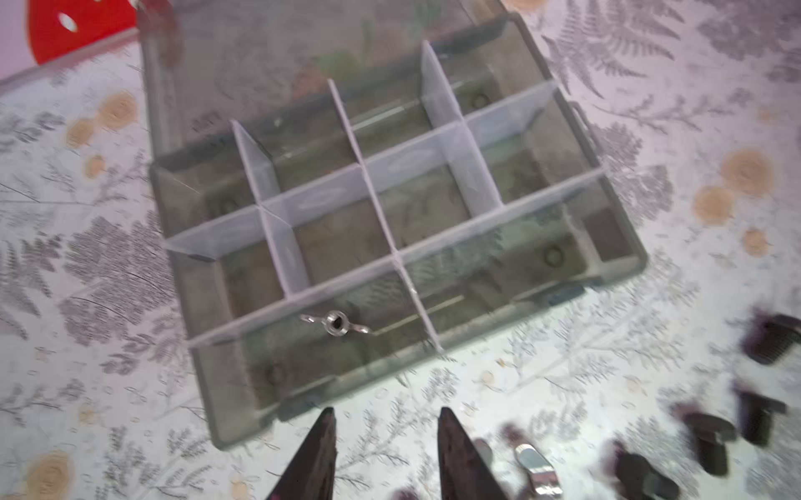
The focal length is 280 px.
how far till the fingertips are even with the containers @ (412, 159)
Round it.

16 cm forward.

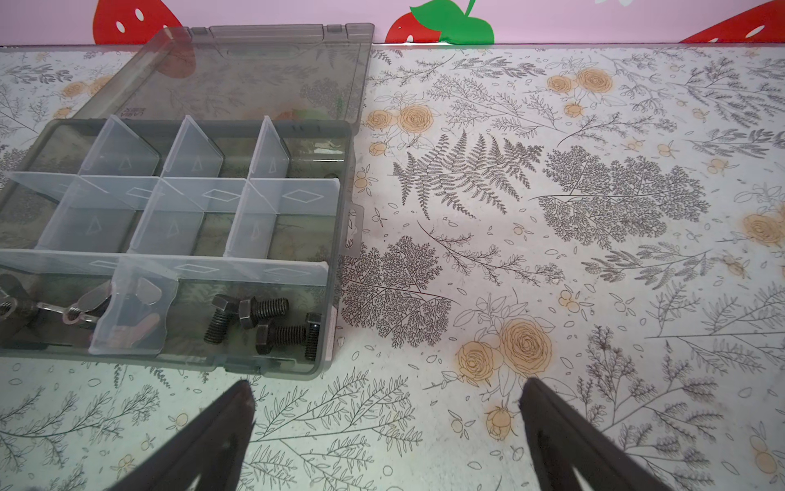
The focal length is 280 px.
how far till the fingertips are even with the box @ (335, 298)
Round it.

10 cm forward.

